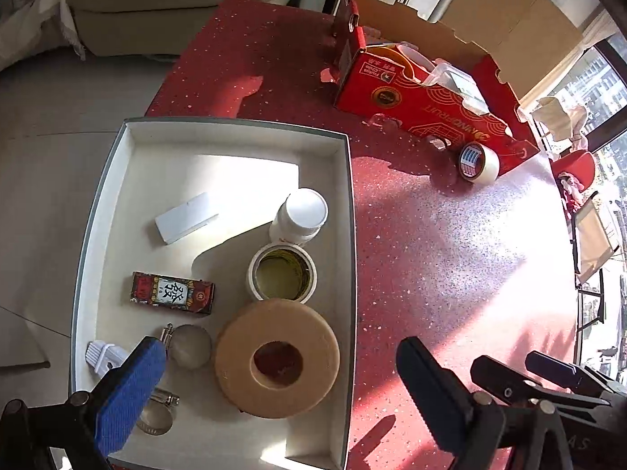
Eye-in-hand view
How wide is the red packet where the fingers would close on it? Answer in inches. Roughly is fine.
1

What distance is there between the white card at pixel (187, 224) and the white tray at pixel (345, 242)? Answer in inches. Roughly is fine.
5

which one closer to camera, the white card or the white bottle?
white bottle

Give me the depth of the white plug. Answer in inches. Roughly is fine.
7

